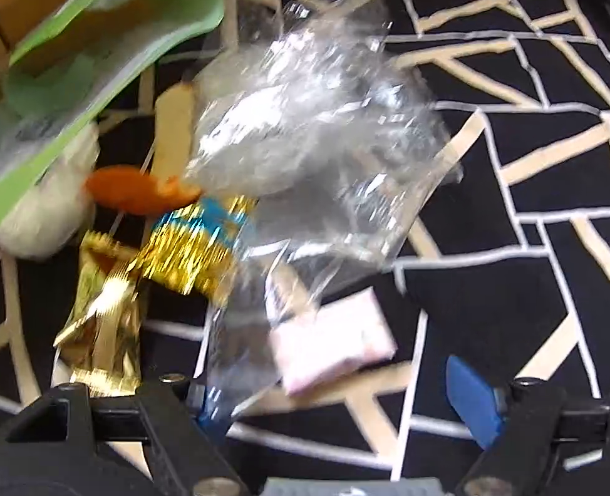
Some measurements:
At what distance from the camera does the spot at x=268, y=448 appear?
About 158 mm
In terms of distance to the camera, which is greater: the spot at x=279, y=372 or the spot at x=486, y=42?
The spot at x=486, y=42
Depth of the spot at x=480, y=36 from the viewer?
About 266 mm
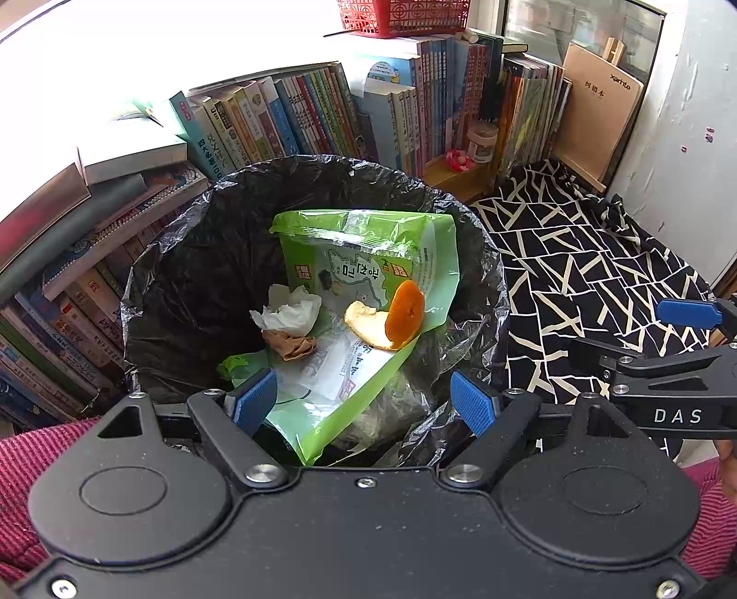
At what distance from the camera does the spot at x=183, y=242 appear?
About 243 mm
In terms of distance to the camera, which is greater: the spot at x=468, y=341 or the spot at x=270, y=40?
The spot at x=270, y=40
Depth of the spot at x=141, y=109 from the viewer?
About 336 mm
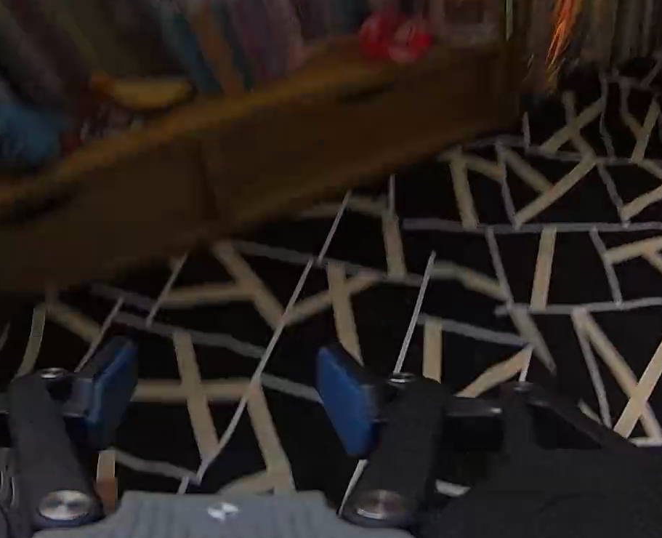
At what distance from the camera does the spot at x=439, y=279 appear?
About 327 mm
In terms of distance to the camera, which is greater: the spot at x=463, y=227 or the spot at x=147, y=403?
The spot at x=463, y=227
Depth of the spot at x=185, y=209 from the viewer?
About 350 mm
